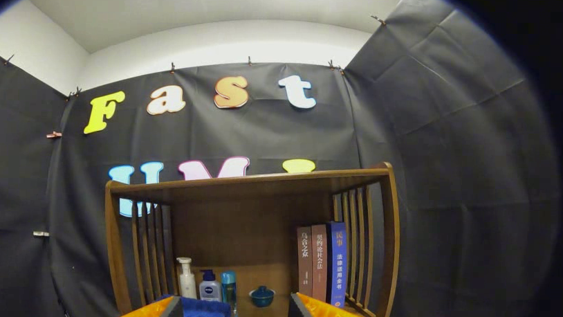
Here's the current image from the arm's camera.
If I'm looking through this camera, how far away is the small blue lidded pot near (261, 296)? 506 mm.
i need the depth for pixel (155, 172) 1060 mm.
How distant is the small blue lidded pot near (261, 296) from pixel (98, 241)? 958 mm.
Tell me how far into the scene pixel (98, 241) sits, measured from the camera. 815 mm.
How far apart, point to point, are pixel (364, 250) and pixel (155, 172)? 1054 mm.
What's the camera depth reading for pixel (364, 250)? 499 mm.
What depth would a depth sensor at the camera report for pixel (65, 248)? 729 mm.
